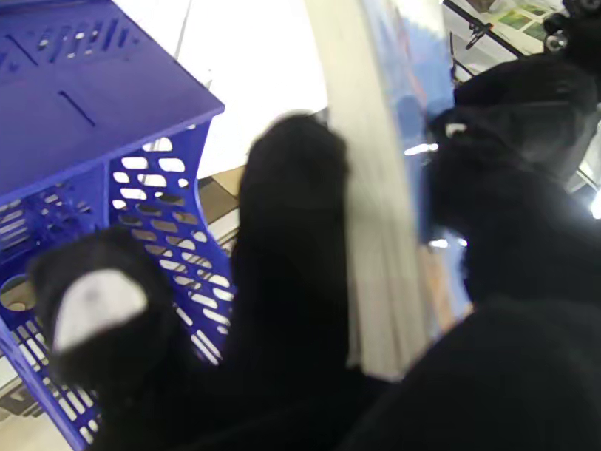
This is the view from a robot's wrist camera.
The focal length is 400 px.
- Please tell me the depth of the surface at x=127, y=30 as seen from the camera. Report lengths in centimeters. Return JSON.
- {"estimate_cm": 23.5}
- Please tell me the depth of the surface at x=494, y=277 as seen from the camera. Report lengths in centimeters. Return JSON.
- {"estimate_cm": 7.2}
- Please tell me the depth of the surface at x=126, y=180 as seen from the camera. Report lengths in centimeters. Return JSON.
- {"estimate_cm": 28.7}
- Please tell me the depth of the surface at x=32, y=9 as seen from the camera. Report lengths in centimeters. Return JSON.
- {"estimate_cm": 21.8}
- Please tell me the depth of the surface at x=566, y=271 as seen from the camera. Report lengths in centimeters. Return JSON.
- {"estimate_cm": 6.7}
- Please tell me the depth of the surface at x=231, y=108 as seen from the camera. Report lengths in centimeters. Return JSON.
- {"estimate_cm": 43.9}
